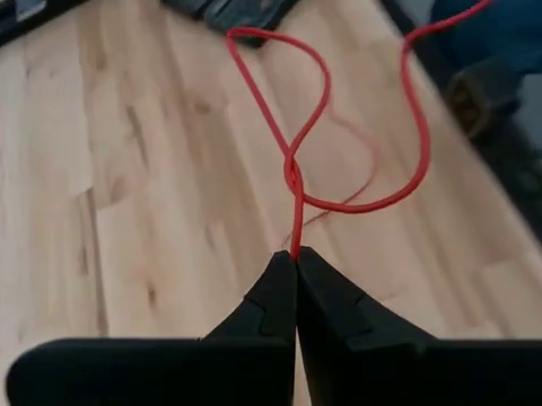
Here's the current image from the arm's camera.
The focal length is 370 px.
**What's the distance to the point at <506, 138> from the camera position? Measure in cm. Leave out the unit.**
28.6

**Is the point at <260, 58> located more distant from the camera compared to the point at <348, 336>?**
yes

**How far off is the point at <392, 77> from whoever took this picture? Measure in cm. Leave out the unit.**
37.1

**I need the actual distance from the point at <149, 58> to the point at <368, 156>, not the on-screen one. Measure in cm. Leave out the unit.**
31.1

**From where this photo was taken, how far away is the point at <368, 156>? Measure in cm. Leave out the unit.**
34.7

